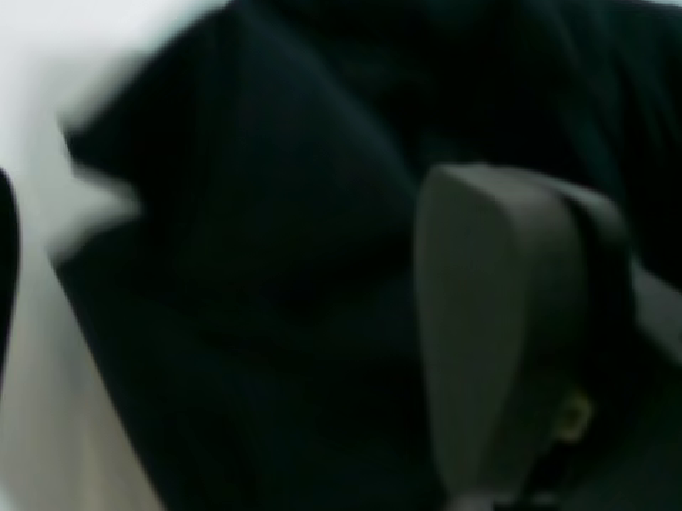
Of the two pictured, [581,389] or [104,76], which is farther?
[104,76]

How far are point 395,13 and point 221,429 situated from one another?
5.93 inches

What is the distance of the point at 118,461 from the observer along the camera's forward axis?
224 mm

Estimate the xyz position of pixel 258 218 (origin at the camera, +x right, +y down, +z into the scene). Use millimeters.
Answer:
(-24, -10, 217)

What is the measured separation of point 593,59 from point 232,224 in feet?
0.42

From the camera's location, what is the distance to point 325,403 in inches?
8.44

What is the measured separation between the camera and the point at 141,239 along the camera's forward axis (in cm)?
22.5

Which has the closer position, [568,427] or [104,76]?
[568,427]

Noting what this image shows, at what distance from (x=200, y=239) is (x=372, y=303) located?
0.170 feet

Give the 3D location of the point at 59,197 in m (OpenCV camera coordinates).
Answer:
(-0.100, -0.021, 0.265)

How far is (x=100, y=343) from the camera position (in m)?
0.21

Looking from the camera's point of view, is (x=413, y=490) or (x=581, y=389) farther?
(x=413, y=490)

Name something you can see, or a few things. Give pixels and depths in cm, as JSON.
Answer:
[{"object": "shirt", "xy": [308, 217], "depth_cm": 21.7}]

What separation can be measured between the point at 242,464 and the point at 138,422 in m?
0.03

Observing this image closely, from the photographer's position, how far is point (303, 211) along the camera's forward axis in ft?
0.71

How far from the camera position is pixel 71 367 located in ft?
0.76

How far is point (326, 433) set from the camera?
0.21 metres

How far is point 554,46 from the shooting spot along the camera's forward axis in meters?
0.26
